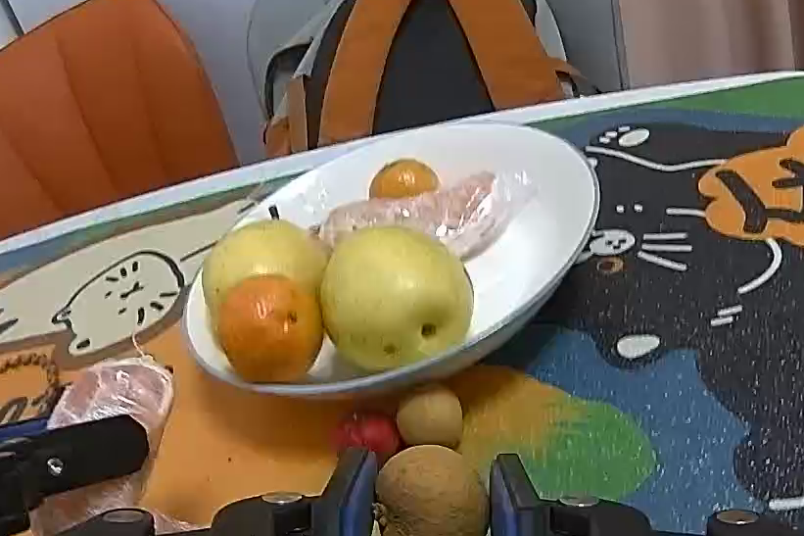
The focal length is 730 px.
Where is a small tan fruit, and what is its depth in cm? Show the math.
Position in the image: (431, 416)
Edge pixels: (396, 414), (463, 419)
Span in pixels = √((463 − 396)² + (419 − 414)²) = 67 px
Real span ≈ 2.5 cm
Depth = focal length × real span ÷ span in pixels = 730 × 2.5 ÷ 67 = 27.2 cm
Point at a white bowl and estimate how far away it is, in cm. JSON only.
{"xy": [553, 194], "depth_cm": 34.2}
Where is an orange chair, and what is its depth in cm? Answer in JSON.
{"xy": [88, 106], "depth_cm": 106.8}
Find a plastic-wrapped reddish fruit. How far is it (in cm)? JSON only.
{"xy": [118, 395], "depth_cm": 21.4}
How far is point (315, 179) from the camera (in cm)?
41.5
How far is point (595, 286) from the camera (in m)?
0.323
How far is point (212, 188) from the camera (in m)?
0.562
